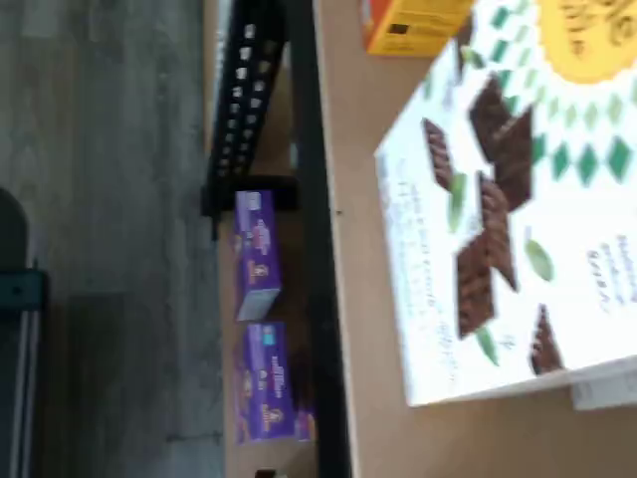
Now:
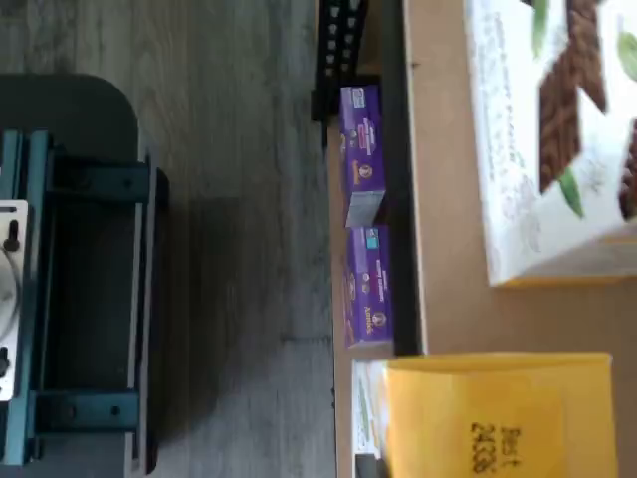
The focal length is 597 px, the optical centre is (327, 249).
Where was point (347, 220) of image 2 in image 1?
[239, 314]
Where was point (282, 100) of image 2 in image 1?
[170, 194]
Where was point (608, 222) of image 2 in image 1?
[522, 375]
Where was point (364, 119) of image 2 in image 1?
[259, 221]
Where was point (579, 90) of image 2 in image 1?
[493, 269]
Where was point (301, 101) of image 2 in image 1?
[189, 196]
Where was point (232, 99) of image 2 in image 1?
[118, 192]
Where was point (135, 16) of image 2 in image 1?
[16, 107]
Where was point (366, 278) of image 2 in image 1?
[263, 375]
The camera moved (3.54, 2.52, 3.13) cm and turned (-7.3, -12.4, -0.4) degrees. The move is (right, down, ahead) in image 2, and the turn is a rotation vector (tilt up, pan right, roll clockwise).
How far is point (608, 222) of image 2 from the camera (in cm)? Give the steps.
Match in image 1: (522, 375)
Lens distortion: small
With the camera's turn undone = (522, 375) rotated by (7.3, 12.4, 0.4) degrees = (672, 308)
Parallax in y = 308 - 222 = 86 px
Pixels from centre = 308 - 249 = 59 px
Depth = (focal length * move down - pixels from centre * move ahead) / parallax = (597 * 2.52 - 59 * 3.13) / 86 = (1504.44 - 184.67) / 86 = 1319.77 / 86 = 15.3 cm
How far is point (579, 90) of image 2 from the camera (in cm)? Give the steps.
Match in image 1: (493, 269)
Lens distortion: small
With the camera's turn undone = (493, 269) rotated by (7.3, 12.4, 0.4) degrees = (645, 193)
Parallax in y = 193 - 90 = 103 px
Pixels from centre = 193 - 249 = -56 px
Depth = (focal length * move down - pixels from centre * move ahead) / parallax = (597 * 2.52 - (-56) * 3.13) / 103 = (1504.44 - (-175.28)) / 103 = 1679.72 / 103 = 16.3 cm
